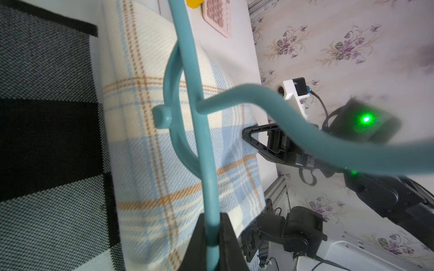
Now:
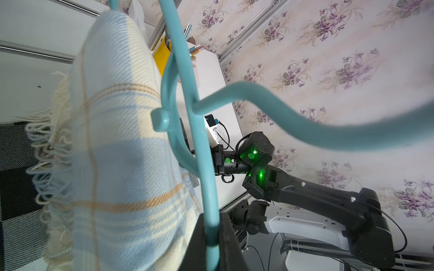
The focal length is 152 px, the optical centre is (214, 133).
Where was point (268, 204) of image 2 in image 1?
[325, 220]
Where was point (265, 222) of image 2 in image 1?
[323, 242]
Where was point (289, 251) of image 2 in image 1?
[299, 257]
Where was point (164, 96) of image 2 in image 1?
moved
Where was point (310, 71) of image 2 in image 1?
[379, 44]
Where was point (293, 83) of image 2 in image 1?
[348, 58]
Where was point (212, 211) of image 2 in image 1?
moved
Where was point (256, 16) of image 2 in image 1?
out of view
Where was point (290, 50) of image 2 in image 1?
[355, 11]
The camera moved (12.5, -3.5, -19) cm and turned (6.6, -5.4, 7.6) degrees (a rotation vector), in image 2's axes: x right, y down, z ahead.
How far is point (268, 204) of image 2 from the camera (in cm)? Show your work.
In image 1: (325, 220)
Lens distortion: small, but non-square pixels can throw off triangulation
Estimated depth ≈ 48.1 cm
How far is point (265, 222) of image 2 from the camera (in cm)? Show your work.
In image 1: (323, 242)
Lens distortion: small, but non-square pixels can throw off triangulation
Estimated depth ≈ 44.8 cm
